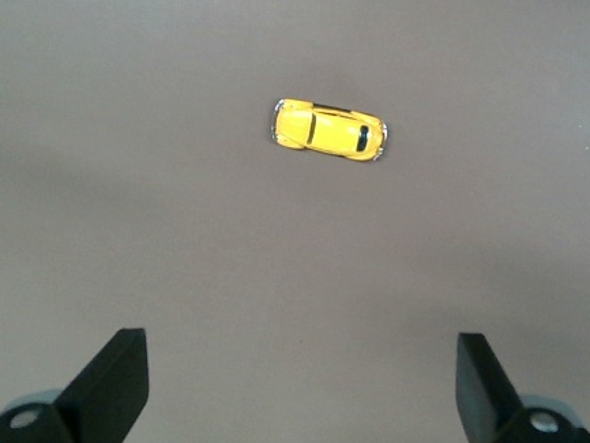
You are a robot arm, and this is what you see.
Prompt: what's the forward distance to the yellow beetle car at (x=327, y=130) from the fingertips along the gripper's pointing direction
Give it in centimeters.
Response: 33.9 cm in the pointing direction.

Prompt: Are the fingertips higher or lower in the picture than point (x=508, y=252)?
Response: The fingertips are lower in the picture.

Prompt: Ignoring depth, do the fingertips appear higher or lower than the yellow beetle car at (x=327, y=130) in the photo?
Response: In the photo, the fingertips appear lower than the yellow beetle car at (x=327, y=130).

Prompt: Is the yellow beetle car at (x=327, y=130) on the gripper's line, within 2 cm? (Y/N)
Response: N

